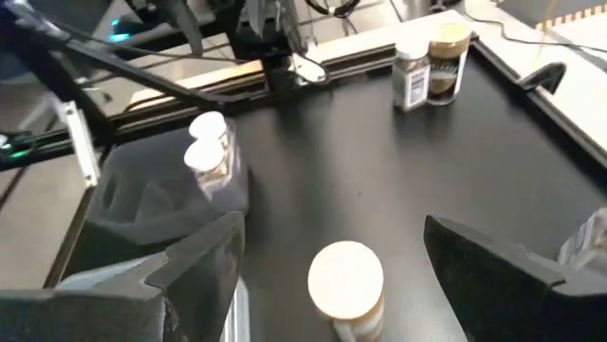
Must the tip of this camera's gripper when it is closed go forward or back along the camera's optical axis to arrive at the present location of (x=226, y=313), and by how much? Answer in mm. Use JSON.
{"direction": "back", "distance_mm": 19}

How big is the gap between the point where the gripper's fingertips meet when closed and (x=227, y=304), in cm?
4.4

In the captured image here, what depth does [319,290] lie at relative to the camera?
9.42 inches

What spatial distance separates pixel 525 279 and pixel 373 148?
418 mm

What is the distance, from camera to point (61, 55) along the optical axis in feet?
1.603

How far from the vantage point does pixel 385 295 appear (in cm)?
33.2

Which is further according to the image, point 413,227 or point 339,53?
point 339,53

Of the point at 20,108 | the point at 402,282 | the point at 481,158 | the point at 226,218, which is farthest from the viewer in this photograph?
the point at 20,108

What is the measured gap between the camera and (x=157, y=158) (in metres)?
0.482

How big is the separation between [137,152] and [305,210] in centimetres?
27.8

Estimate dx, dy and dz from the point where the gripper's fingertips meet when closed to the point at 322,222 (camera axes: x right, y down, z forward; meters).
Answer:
(0.009, 0.047, 0.296)

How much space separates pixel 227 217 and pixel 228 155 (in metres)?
0.293

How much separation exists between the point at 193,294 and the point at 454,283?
0.230ft

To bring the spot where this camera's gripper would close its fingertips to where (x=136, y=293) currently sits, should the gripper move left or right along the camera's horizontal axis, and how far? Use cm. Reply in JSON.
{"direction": "left", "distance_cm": 4.1}

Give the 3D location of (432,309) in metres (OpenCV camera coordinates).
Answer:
(0.129, 0.140, 0.314)

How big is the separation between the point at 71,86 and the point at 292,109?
1.251 feet

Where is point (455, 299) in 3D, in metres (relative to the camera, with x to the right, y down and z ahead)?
(0.042, 0.036, 0.087)

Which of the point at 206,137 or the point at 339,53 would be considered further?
the point at 339,53

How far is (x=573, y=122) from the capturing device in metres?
0.410

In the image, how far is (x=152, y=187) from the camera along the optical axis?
496mm

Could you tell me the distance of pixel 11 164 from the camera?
2.089 feet

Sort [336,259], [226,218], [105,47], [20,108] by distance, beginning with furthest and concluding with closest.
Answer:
[20,108] → [105,47] → [336,259] → [226,218]

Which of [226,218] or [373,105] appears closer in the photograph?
[226,218]

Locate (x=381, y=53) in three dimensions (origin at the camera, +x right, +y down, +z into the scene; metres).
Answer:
(0.150, -0.243, 0.623)

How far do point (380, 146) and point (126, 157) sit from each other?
0.392m

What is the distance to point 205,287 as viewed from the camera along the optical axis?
0.075 m

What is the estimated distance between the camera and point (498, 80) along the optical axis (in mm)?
520
